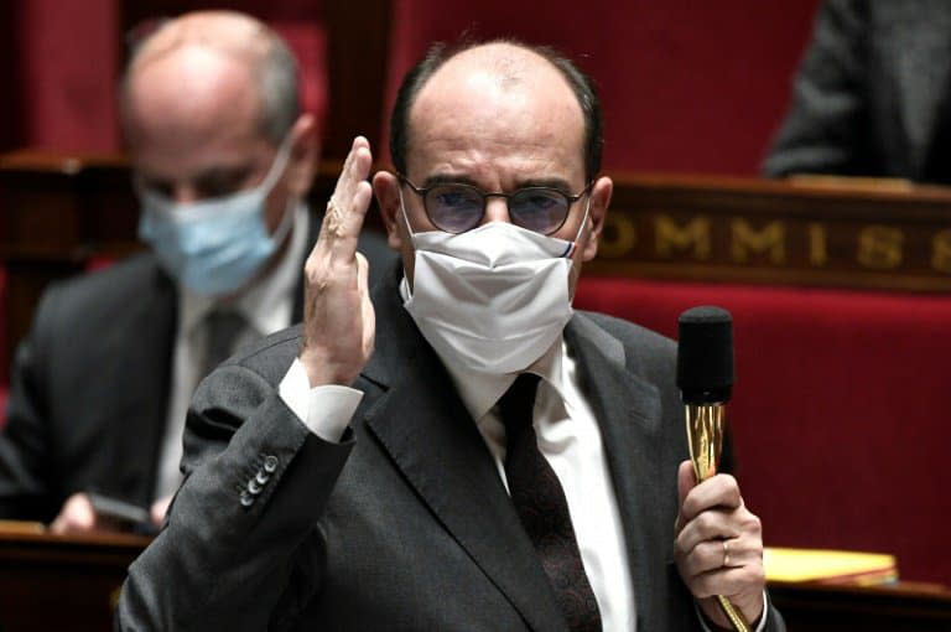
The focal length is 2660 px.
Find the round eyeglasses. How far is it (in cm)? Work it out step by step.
Pixel: (474, 201)
Edge pixels: (398, 176), (568, 208)
Span in the image = √((568 - 398)² + (208 - 176)²) = 173 px
Real span ≈ 12.2 cm
Distance from the camera = focal length · real span / span in the image = 2660 · 12.2 / 173 = 187.6 cm
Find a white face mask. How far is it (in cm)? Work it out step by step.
Pixel: (490, 295)
Edge pixels: (404, 302), (567, 293)
Span in the image = √((567 - 404)² + (302 - 293)²) = 163 px
Real span ≈ 11.5 cm
Distance from the camera = focal length · real span / span in the image = 2660 · 11.5 / 163 = 187.7 cm
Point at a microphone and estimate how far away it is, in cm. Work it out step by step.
Pixel: (705, 382)
Edge pixels: (705, 306), (705, 480)
Span in the image = 480 - 306 = 174 px
Real span ≈ 11.8 cm
Distance from the camera = focal length · real span / span in the image = 2660 · 11.8 / 174 = 180.4 cm
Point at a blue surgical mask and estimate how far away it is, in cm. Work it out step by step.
Pixel: (214, 234)
Edge pixels: (155, 252), (292, 211)
Span in the image = √((292 - 155)² + (252 - 211)²) = 143 px
Real span ≈ 14.7 cm
Distance from the camera = focal length · real span / span in the image = 2660 · 14.7 / 143 = 273.4 cm
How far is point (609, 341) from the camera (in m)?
2.016
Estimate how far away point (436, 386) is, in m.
1.891
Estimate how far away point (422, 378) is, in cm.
189.0
